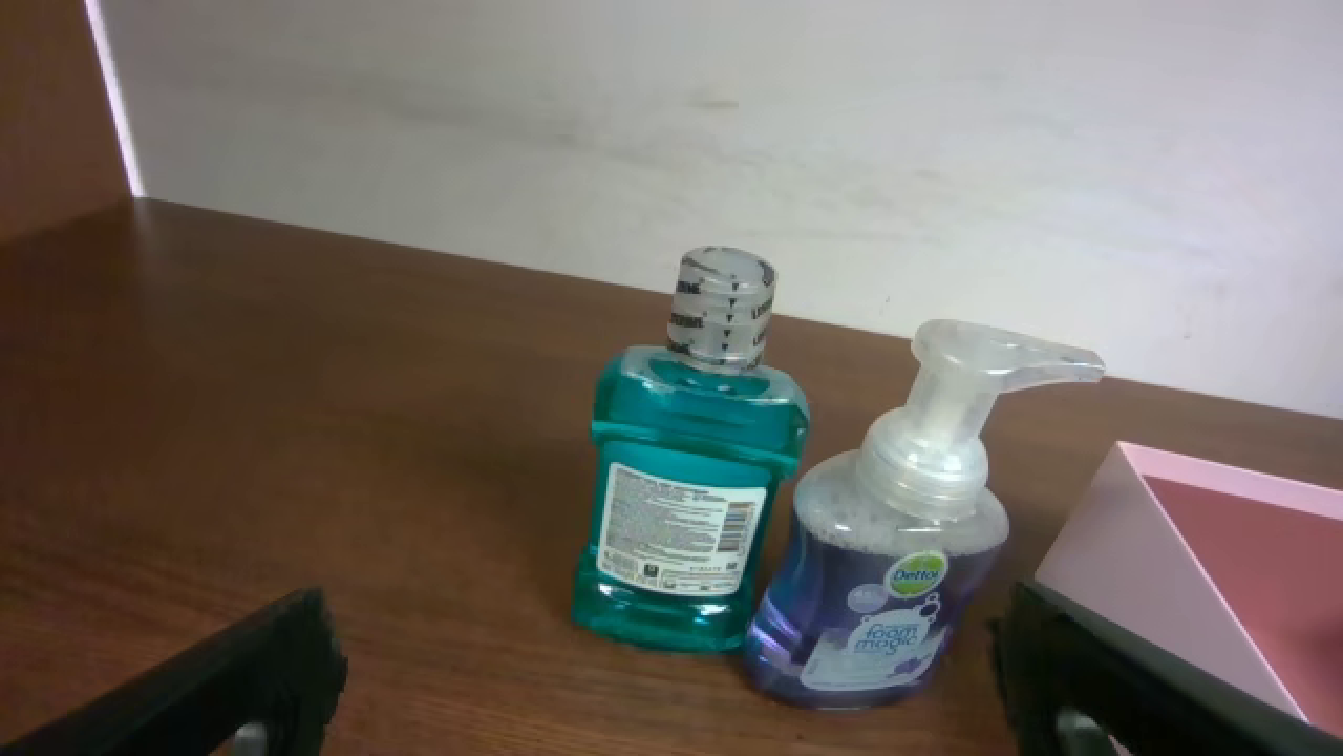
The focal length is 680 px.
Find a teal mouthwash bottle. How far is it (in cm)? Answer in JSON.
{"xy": [701, 421], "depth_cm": 23.4}
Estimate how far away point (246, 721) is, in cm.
7.6
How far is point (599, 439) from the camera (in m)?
0.24
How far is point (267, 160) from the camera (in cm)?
61.3
